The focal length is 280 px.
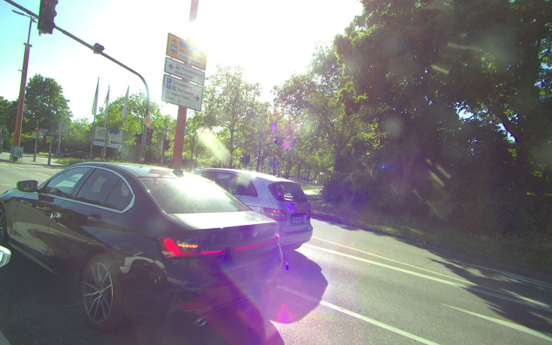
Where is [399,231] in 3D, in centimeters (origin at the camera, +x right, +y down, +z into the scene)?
(469, 191, 1088)

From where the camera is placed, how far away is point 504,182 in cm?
1247

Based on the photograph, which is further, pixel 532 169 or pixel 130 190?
pixel 532 169

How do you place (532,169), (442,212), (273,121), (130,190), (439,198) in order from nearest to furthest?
1. (130,190)
2. (442,212)
3. (439,198)
4. (532,169)
5. (273,121)

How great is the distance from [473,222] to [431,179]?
4.47 meters

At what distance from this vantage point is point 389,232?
1101 cm

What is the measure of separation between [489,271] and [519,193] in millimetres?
8660

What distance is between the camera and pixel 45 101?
52.4 metres

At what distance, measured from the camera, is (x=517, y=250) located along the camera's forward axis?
31.5 feet

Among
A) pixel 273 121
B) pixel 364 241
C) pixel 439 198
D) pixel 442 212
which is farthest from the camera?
pixel 273 121

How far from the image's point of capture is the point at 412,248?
8883 mm

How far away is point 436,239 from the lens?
1018cm

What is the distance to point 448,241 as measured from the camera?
32.7ft

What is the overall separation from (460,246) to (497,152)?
6.64m

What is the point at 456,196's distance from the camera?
1230cm

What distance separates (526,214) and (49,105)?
70.8m

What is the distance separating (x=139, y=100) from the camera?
40.0 metres

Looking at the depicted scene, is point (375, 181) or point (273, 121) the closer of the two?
point (375, 181)

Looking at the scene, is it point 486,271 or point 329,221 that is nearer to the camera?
point 486,271

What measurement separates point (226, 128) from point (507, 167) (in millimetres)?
32490

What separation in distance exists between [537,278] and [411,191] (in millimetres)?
8328

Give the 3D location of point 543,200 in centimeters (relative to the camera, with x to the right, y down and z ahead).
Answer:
(1153, 83, 1229)

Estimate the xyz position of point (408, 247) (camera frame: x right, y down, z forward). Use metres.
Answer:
(4.20, 2.05, 9.05)
